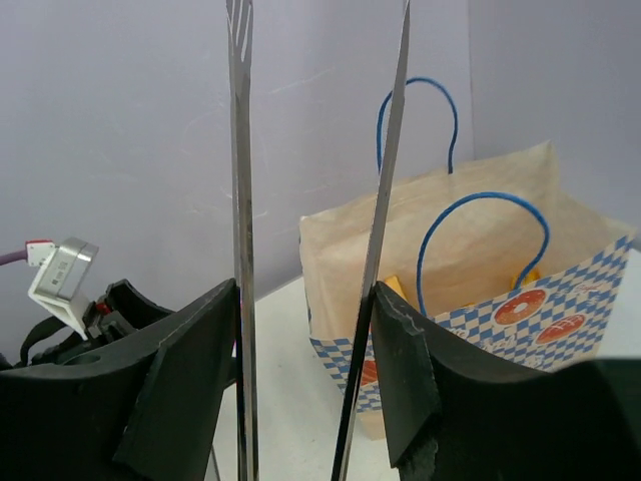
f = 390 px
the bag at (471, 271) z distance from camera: 52.9 cm
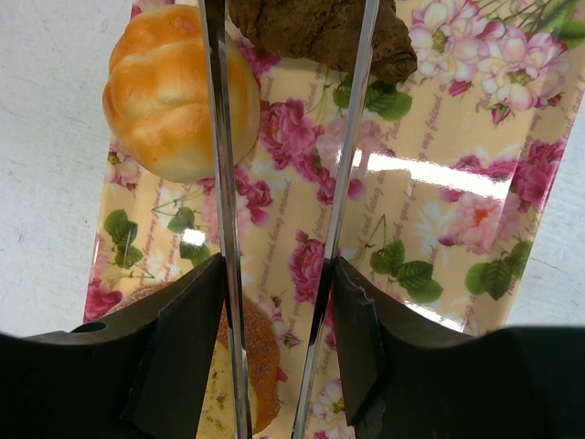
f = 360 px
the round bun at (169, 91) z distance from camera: 14.4 cm
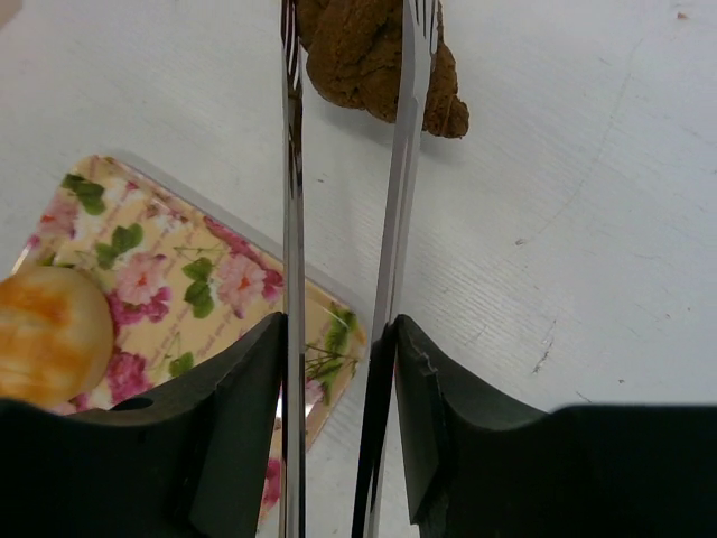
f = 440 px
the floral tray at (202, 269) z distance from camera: 27.0 cm
